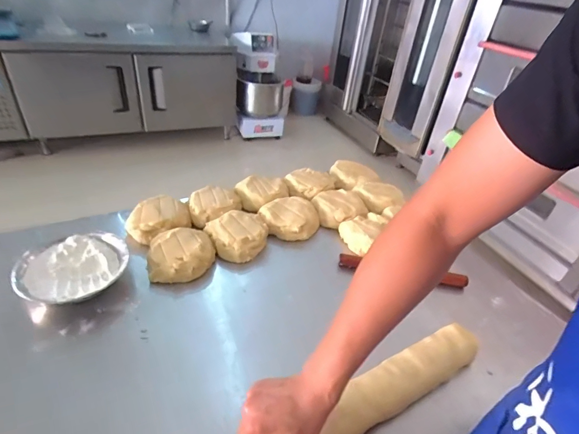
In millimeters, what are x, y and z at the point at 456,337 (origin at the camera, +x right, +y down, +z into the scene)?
(290, 210, 610)

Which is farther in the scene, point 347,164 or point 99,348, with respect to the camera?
point 347,164

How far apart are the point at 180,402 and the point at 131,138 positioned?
2548 millimetres

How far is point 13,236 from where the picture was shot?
31.22 inches

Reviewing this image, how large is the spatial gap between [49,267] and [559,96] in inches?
31.17

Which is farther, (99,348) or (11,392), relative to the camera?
(99,348)

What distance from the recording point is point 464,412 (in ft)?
1.831

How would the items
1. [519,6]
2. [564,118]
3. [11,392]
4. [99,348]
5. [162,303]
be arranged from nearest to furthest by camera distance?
1. [564,118]
2. [11,392]
3. [99,348]
4. [162,303]
5. [519,6]

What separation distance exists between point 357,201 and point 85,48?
220.7 centimetres

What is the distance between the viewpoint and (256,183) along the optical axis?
0.972 m

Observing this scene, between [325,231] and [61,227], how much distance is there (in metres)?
0.635

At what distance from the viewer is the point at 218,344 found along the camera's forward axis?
613 mm

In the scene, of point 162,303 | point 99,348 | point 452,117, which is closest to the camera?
point 99,348

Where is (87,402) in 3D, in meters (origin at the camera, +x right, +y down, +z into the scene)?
(-0.286, 0.262, 0.499)

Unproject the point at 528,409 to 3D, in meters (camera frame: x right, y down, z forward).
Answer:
(0.229, 0.184, 0.337)

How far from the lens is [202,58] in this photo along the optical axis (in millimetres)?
2587

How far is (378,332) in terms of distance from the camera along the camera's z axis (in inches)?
16.10

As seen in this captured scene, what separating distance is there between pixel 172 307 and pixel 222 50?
2.415 meters

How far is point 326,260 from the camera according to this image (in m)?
0.822

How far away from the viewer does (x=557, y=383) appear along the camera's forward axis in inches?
11.74

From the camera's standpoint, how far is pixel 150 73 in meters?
2.397

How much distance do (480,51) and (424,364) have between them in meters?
1.906

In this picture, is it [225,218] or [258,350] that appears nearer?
[258,350]
